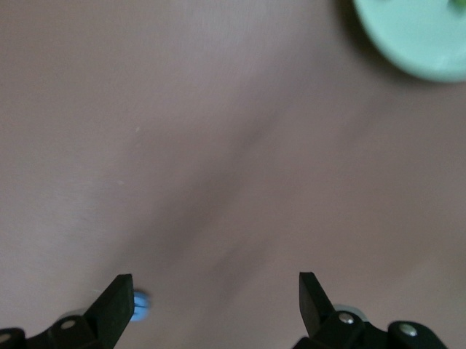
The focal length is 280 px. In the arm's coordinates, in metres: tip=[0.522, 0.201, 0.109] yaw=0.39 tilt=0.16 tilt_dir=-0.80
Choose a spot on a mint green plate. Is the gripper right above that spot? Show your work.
Mint green plate: at (415, 36)
Spot straight below the gripper: (215, 206)
Offset right in the picture ≈ 0.175 m
Offset up in the picture ≈ 0.153 m
Picture right, in the arm's axes = (cos(yaw), sin(yaw)) = (cos(0.39), sin(0.39)) = (0.925, 0.380)
Picture up, in the arm's axes = (-sin(yaw), cos(yaw)) = (-0.380, 0.925)
Move = offset right · picture right + offset up · picture up = 0.175 · (0.925, 0.380) + 0.153 · (-0.380, 0.925) = (0.104, 0.208) m
Target = tip + move = (0.522, 0.201) + (0.104, 0.208) = (0.626, 0.409) m
Distance to move = √(0.104² + 0.208²) = 0.233 m
Lined up (within 0.02 m)? 0.233 ≥ 0.02, so no
